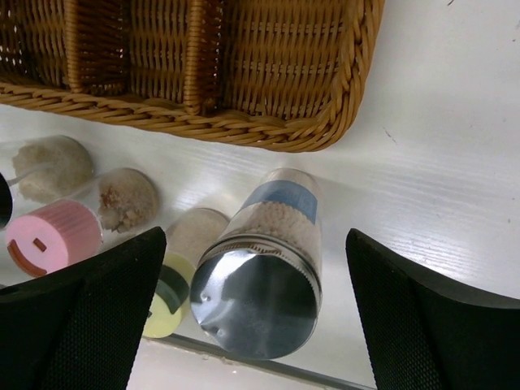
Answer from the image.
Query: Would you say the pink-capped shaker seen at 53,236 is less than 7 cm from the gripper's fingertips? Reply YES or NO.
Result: NO.
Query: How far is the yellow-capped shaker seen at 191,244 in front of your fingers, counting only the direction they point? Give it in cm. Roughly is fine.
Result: 4 cm.
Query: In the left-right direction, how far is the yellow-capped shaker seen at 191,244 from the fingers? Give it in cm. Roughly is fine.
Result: Left 5 cm.
